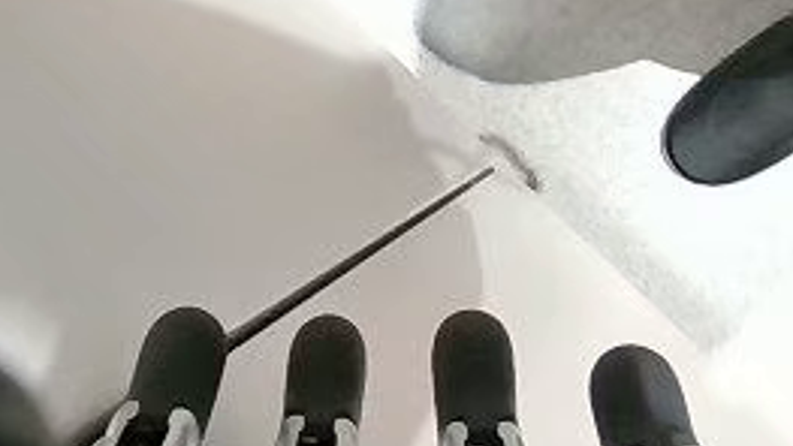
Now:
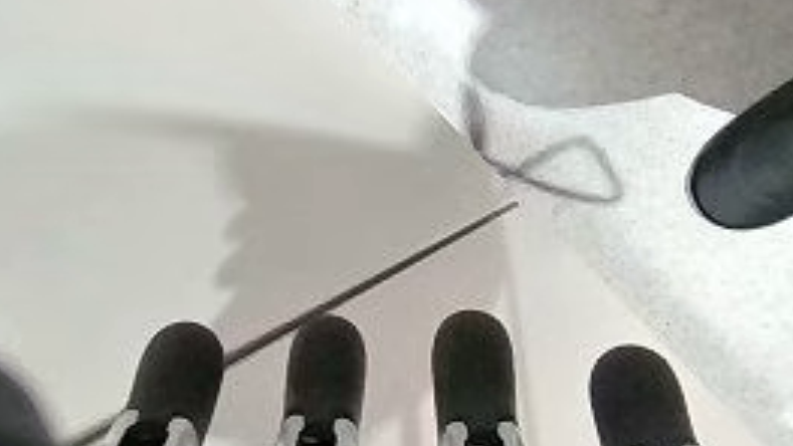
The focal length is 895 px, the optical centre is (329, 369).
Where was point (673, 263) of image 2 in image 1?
[649, 220]
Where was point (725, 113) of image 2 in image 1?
[697, 68]
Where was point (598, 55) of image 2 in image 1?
[569, 14]
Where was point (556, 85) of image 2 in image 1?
[526, 44]
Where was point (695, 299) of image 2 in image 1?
[672, 256]
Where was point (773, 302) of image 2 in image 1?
[749, 255]
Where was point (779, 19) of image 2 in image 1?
out of view
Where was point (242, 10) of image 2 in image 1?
out of view
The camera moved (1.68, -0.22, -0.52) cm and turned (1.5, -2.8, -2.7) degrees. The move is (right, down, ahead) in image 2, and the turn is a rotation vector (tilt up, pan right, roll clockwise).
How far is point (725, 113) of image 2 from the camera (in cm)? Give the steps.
In image 1: (697, 68)
Lens distortion: small
Without the rotation = (697, 68) rotated by (-1.5, 2.8, 2.7) degrees = (759, 106)
Disparity in x = 759 − 725 = 34 px
Pixels from centre = 759 − 329 = 430 px
Depth = (focal length × move right − pixels from centre × move ahead) / disparity = (895 × 1.68 − 430 × (-0.52)) / 34 = (1503.6 − (-223.6)) / 34 = 1727.2 / 34 = 50.8 cm
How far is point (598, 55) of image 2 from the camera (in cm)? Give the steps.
In image 1: (569, 14)
Lens distortion: small
Without the rotation = (569, 14) rotated by (-1.5, 2.8, 2.7) degrees = (630, 49)
Disparity in x = 630 − 598 = 32 px
Pixels from centre = 630 − 329 = 301 px
Depth = (focal length × move right − pixels from centre × move ahead) / disparity = (895 × 1.68 − 301 × (-0.52)) / 32 = (1503.6 − (-156.52)) / 32 = 1660.12 / 32 = 51.9 cm
